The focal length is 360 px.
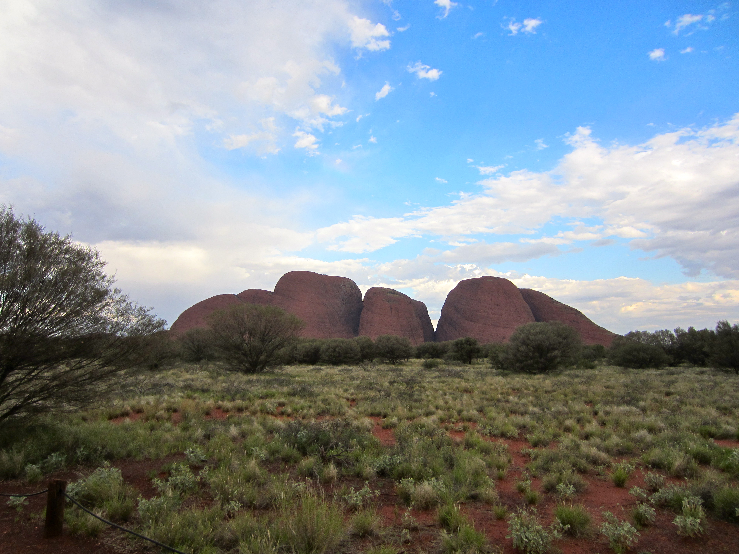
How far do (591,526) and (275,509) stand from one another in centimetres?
366

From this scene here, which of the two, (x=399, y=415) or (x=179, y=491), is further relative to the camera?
(x=399, y=415)

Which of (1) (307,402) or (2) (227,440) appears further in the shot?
(1) (307,402)

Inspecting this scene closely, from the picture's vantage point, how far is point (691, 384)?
52.2ft

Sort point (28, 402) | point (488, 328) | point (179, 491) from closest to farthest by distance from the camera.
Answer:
point (179, 491), point (28, 402), point (488, 328)

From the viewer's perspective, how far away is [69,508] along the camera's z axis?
4172 mm

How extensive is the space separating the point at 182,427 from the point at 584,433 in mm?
9246

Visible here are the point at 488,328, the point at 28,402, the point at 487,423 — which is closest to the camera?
the point at 28,402

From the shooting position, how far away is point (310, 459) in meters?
5.91

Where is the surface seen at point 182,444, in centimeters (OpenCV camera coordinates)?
(-354, 317, 677)

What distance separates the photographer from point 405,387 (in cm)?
1661

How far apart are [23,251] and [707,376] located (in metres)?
30.5

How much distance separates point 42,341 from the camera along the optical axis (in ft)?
18.9

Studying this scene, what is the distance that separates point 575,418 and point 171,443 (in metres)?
10.0

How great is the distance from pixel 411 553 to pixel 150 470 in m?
4.34

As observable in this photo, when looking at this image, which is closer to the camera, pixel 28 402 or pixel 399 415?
pixel 28 402

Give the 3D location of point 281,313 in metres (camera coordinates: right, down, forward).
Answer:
(-6.35, 2.65, 25.72)

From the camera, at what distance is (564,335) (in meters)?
26.2

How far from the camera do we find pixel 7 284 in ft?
17.7

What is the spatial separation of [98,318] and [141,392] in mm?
7469

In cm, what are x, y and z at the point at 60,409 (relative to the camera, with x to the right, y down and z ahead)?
(-550, 236, 637)

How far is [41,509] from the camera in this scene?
163 inches

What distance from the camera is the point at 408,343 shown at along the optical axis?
4206 centimetres
